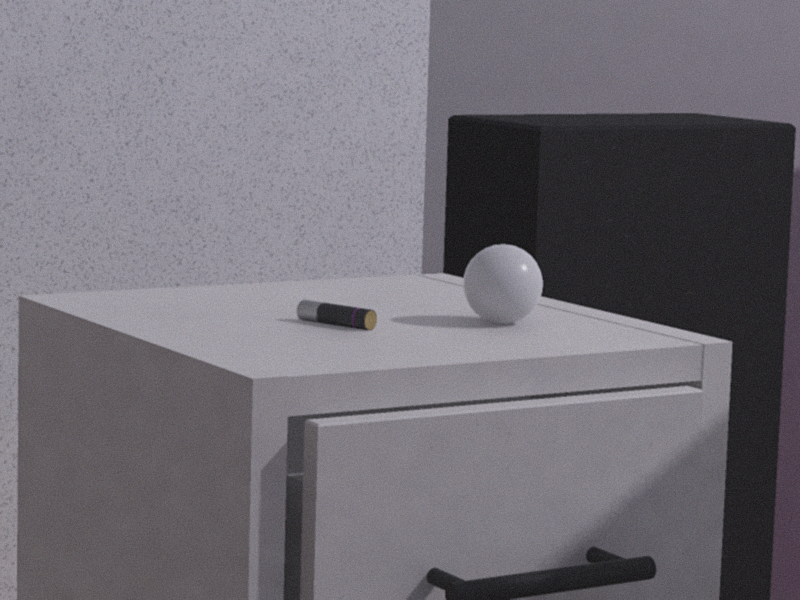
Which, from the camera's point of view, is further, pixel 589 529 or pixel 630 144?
pixel 630 144

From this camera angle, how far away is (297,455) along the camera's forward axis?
128.4 centimetres

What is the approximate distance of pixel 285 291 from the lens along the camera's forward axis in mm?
1239

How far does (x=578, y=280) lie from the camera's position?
2.267 metres

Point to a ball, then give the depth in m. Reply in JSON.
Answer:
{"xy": [502, 284], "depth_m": 1.126}

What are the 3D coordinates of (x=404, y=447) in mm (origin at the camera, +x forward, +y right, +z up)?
(1003, 2, -65)

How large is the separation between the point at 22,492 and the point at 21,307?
0.098m

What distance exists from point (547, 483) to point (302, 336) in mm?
139

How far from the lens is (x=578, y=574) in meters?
1.020

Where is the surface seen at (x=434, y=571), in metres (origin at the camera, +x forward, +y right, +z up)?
(1.017, 0.015, -0.121)

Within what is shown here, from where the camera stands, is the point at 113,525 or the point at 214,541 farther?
the point at 113,525

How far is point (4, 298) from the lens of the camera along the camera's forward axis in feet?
5.910

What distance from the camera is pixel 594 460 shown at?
1.060 metres

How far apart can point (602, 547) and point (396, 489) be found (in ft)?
0.398

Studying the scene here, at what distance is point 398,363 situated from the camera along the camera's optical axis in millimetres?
1023

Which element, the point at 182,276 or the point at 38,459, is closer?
the point at 38,459

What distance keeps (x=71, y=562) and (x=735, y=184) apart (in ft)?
4.374

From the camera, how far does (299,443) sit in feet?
4.210
